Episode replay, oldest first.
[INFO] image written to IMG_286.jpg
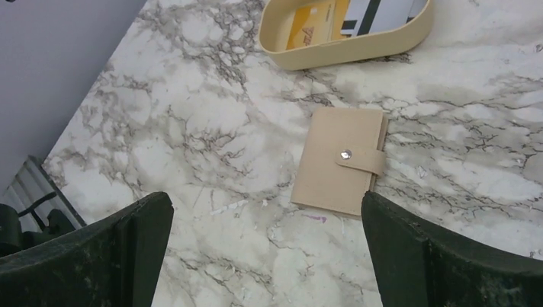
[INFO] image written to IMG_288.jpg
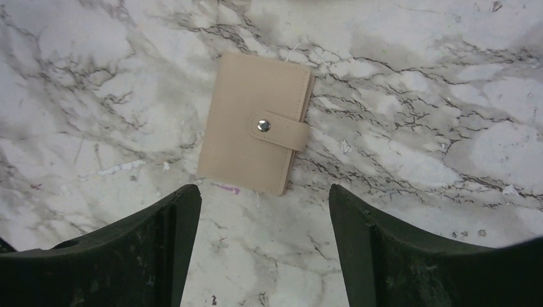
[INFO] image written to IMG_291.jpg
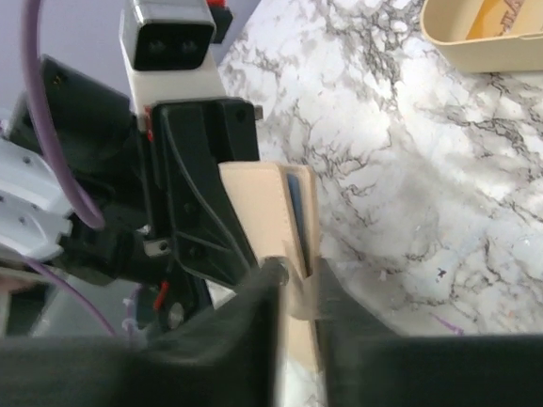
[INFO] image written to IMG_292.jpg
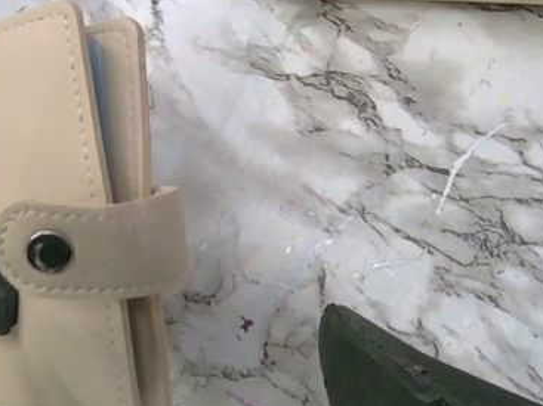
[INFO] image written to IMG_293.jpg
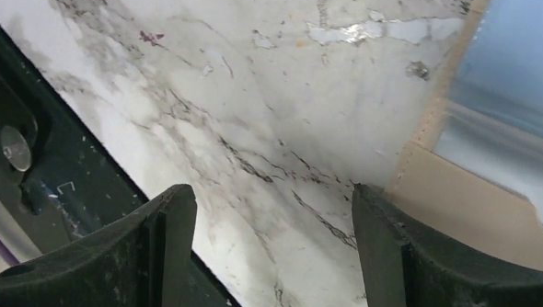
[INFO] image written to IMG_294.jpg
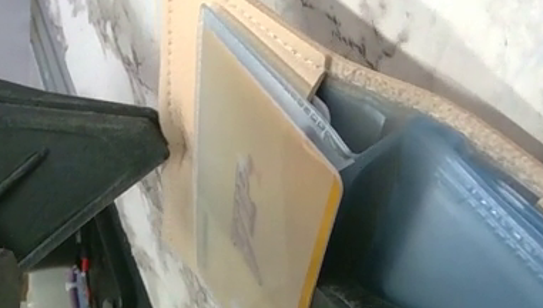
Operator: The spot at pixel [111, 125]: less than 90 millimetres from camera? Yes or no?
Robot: No
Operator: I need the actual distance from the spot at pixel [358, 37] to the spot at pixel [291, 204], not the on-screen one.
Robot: 43 millimetres
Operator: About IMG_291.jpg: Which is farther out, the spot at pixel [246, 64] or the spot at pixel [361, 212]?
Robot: The spot at pixel [246, 64]
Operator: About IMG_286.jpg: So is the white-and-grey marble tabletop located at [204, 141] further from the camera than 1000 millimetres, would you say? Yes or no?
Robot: No
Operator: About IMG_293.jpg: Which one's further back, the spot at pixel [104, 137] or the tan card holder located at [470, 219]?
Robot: The spot at pixel [104, 137]
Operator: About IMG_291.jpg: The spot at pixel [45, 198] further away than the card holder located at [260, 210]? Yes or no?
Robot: Yes
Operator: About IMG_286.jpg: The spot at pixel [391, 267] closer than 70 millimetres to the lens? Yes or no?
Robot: No
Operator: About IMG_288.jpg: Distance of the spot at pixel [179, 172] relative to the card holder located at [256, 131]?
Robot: 82 millimetres
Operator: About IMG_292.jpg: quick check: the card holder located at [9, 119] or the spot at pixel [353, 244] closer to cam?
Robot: The card holder located at [9, 119]
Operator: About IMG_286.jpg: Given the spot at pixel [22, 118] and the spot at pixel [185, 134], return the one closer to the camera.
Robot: The spot at pixel [185, 134]
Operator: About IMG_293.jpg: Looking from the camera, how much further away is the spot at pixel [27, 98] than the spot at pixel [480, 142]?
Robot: 117 millimetres
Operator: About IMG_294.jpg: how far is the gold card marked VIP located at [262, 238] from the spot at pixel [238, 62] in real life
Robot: 38 millimetres
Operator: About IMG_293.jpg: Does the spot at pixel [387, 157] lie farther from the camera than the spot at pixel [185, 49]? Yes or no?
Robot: No
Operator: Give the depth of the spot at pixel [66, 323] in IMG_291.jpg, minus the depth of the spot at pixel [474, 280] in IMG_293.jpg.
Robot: 748 millimetres
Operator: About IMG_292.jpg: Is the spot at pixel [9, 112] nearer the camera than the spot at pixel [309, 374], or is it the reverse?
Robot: The spot at pixel [9, 112]
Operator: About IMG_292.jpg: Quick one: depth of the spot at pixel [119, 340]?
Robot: 148 millimetres
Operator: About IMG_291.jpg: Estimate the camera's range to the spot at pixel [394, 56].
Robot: 359 millimetres
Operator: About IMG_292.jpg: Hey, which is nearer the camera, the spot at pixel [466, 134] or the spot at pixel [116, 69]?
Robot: The spot at pixel [116, 69]
